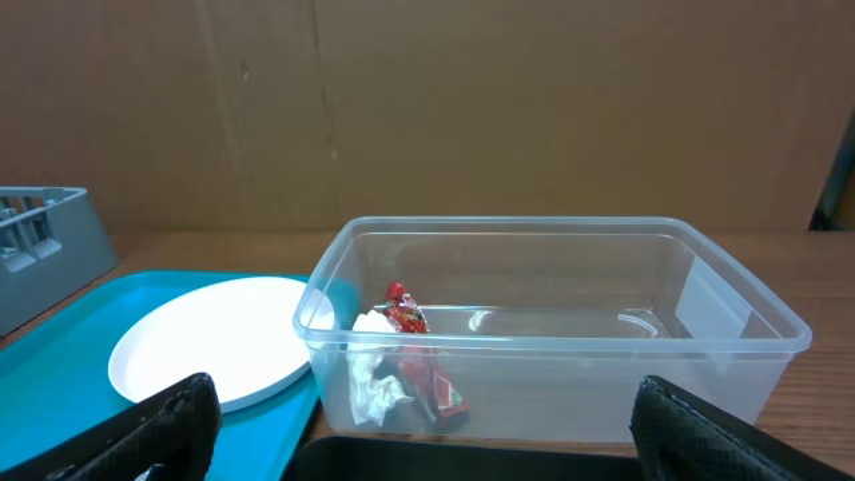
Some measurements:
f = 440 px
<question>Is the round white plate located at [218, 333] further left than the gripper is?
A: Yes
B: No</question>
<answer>A</answer>
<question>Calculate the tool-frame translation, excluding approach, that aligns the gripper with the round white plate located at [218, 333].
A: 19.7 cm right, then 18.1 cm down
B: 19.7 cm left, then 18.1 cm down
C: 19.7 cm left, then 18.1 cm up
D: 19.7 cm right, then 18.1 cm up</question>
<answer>B</answer>
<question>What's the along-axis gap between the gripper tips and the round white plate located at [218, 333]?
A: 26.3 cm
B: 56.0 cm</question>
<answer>A</answer>
